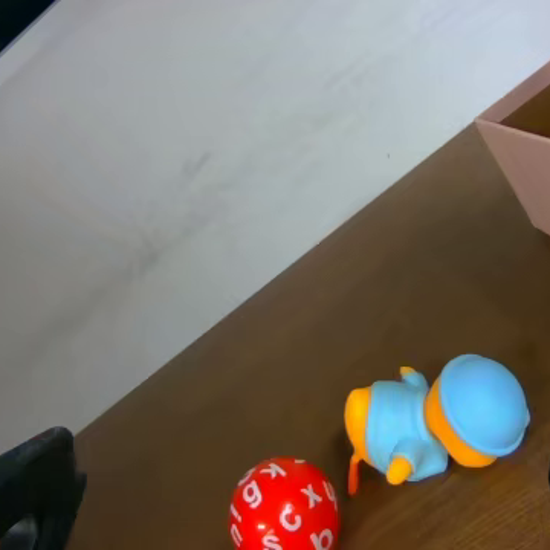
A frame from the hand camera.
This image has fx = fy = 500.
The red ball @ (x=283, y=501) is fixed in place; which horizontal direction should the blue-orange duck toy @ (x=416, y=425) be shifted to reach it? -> left
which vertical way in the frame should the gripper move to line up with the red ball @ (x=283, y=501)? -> down
